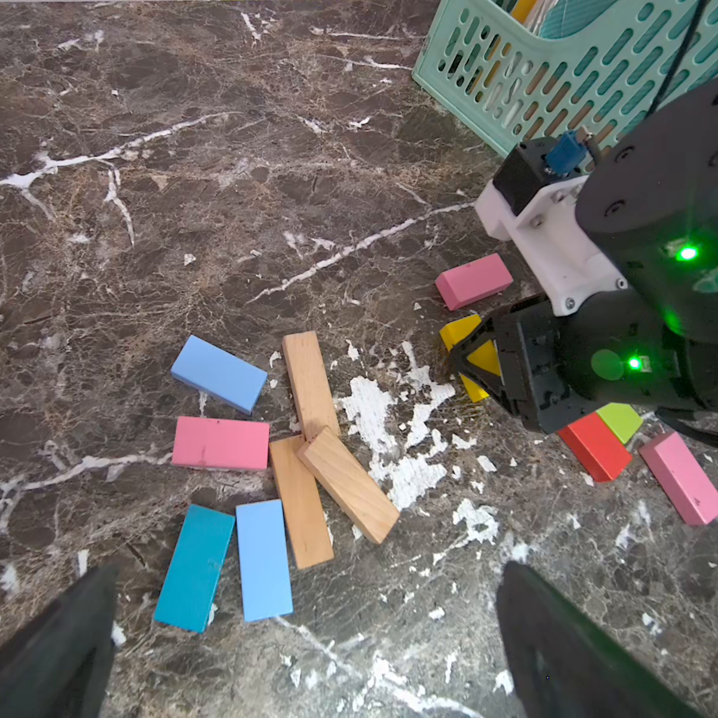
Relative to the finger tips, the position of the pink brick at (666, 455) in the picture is higher.
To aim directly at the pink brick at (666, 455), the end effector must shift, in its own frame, down.
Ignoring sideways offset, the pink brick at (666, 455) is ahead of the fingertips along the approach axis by 0.19 metres.
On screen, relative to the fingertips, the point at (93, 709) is lower.
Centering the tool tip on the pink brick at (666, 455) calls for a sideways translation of 0.28 metres right.
